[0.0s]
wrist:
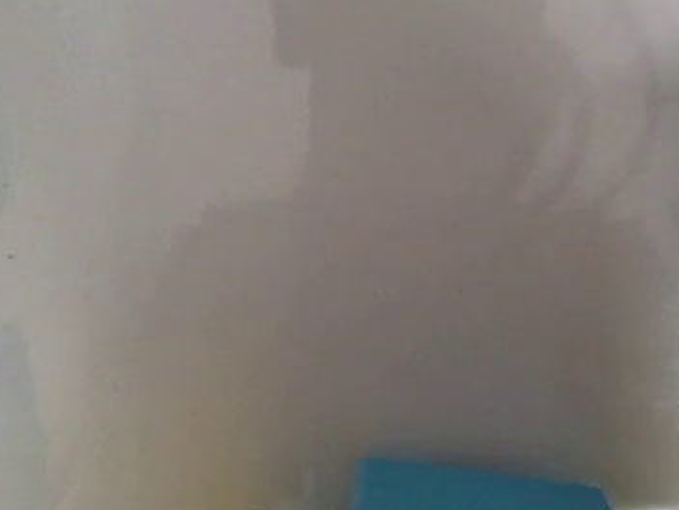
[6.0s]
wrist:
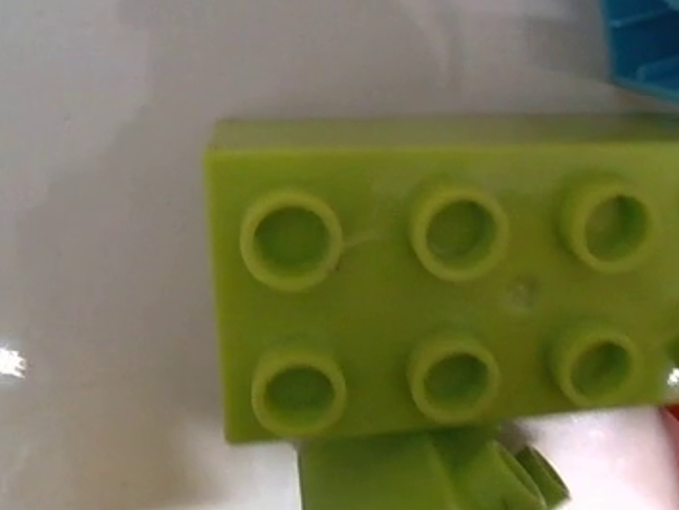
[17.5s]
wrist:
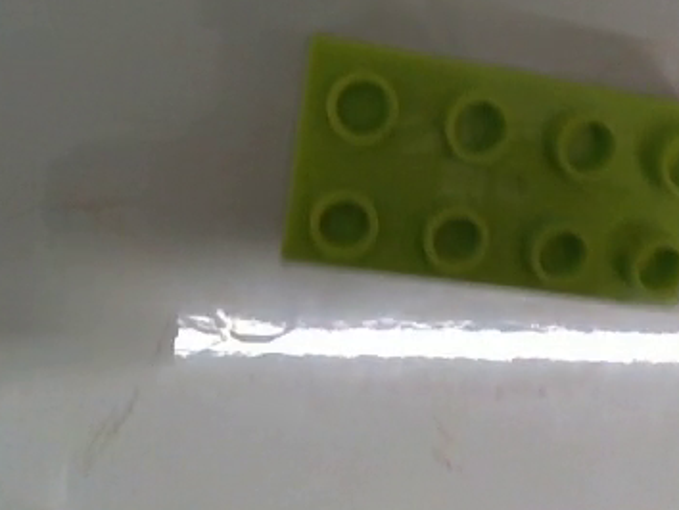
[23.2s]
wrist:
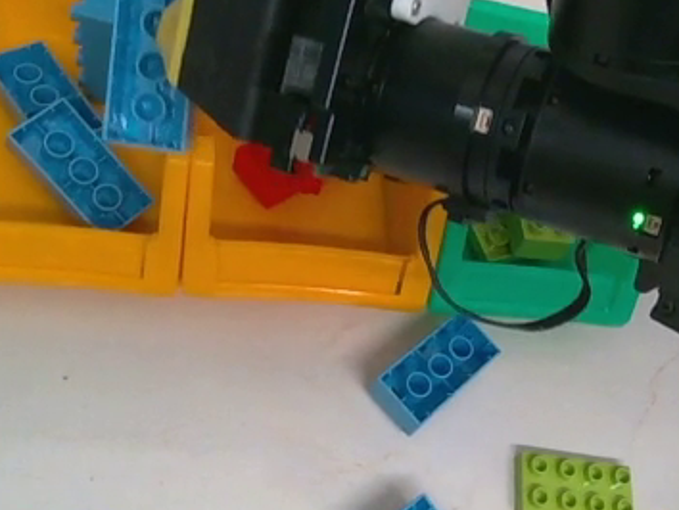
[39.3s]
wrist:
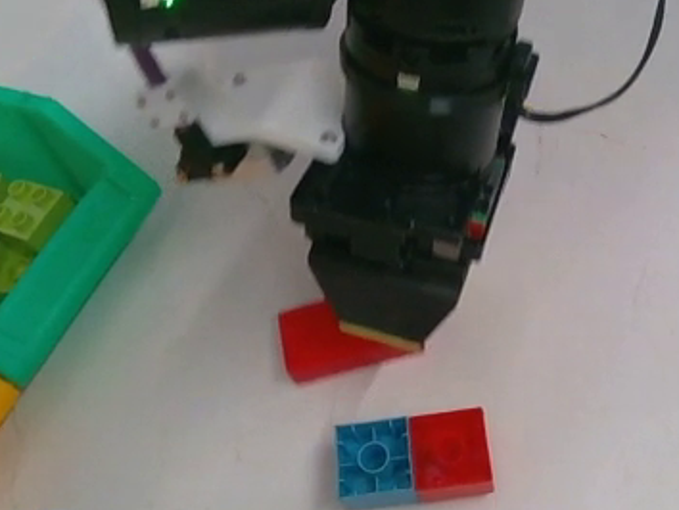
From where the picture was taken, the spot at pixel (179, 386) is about 37.0cm away.
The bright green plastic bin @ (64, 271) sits 36.9cm from the camera.
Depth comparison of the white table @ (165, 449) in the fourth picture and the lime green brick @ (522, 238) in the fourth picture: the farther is the lime green brick.
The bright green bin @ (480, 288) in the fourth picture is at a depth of 37.7cm.
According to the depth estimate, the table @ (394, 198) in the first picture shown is 8.6cm from the camera.
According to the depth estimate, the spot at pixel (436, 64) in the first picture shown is 8.2cm from the camera.
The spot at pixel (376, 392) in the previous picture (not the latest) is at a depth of 37.0cm.
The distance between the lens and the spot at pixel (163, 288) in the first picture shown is 9.2cm.
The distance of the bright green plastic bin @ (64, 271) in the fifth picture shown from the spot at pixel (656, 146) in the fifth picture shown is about 30.4cm.
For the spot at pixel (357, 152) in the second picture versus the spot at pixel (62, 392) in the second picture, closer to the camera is the spot at pixel (357, 152) in the second picture.
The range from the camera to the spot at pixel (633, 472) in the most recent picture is 30.1cm.
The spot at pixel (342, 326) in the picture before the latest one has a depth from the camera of 39.9cm.
